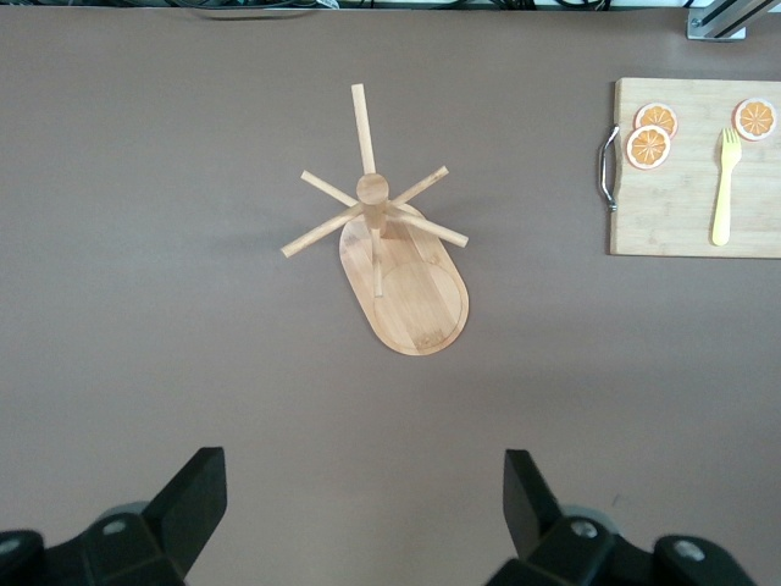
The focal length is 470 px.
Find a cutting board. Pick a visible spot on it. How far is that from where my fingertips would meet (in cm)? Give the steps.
Where the fingertips would meet: at (364, 477), depth ≈ 16.4 cm
Cutting board: at (663, 219), depth ≈ 64.0 cm
Ahead = object depth - fingertip depth = 64.0 - 16.4 = 47.6 cm
Right of the fingertips ≈ 37.7 cm
Down from the fingertips ≈ -17.0 cm
Total distance = sqrt(ahead^2 + right^2 + down^2) = sqrt(47.6^2 + 37.7^2 + (-17.0)^2) = 63.1 cm
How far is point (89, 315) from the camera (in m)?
0.634
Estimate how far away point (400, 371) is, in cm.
65.3
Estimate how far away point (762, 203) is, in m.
0.644
